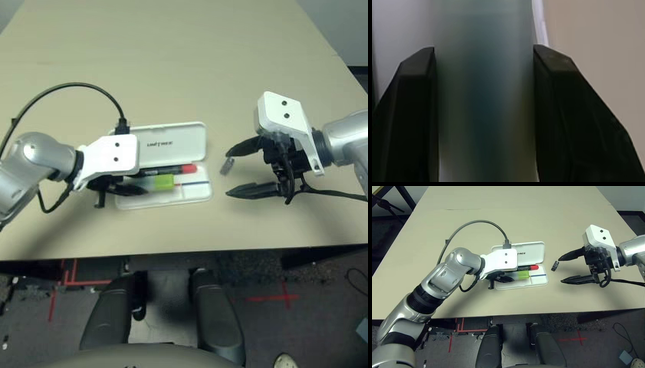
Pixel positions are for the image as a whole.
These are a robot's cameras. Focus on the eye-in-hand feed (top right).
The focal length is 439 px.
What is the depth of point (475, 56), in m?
0.106
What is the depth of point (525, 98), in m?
0.108
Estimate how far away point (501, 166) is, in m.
0.108
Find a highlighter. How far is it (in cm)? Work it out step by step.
Pixel: (479, 11)
Edge pixels: (435, 46), (533, 42)
Size in the image = sqrt((533 - 435)^2 + (46 - 42)^2) = 98 px
Actual size ≈ 2.4 cm
Distance from the camera = focal length * actual size / size in the image = 439 * 2.4 / 98 = 10.8 cm
